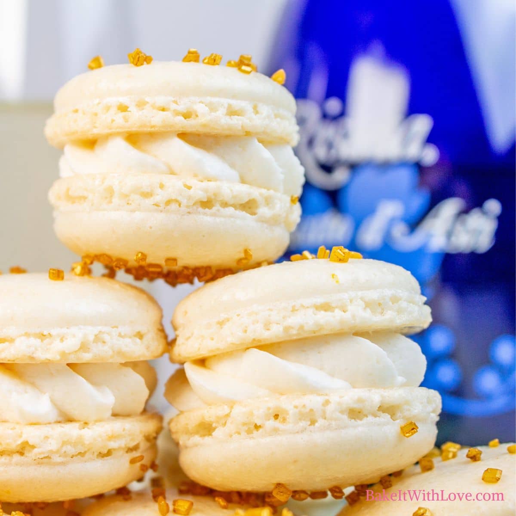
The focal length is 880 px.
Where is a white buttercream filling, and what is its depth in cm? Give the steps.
Location: (299, 369)
Endpoints: (167, 385), (421, 354)
Size in the image = sqrt((421 - 167)^2 + (385 - 354)^2) = 256 px
Physical size: about 4.3 cm
Distance from the camera = focal length * physical size / size in the image = 880 * 4.3 / 256 = 14.8 cm
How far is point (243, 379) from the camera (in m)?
0.15
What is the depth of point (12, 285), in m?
0.15
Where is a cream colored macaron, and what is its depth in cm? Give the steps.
Location: (302, 377)
Endpoints: (178, 408), (417, 346)
Size in the image = sqrt((417 - 178)^2 + (408 - 346)^2) = 247 px
Physical size: about 4.1 cm
Distance from the camera = focal length * physical size / size in the image = 880 * 4.1 / 247 = 14.6 cm
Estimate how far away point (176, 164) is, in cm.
15.3
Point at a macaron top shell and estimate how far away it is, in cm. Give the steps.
Location: (297, 306)
Endpoints: (173, 320), (419, 290)
Size in the image = sqrt((419 - 173)^2 + (320 - 290)^2) = 248 px
Physical size: about 4.1 cm
Distance from the camera = focal length * physical size / size in the image = 880 * 4.1 / 248 = 14.5 cm
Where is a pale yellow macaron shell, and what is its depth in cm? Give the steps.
Location: (306, 438)
Endpoints: (180, 453), (436, 422)
Size in the image = sqrt((436 - 180)^2 + (453 - 422)^2) = 258 px
Physical size: about 4.2 cm
Distance from the camera = focal length * physical size / size in the image = 880 * 4.2 / 258 = 14.3 cm
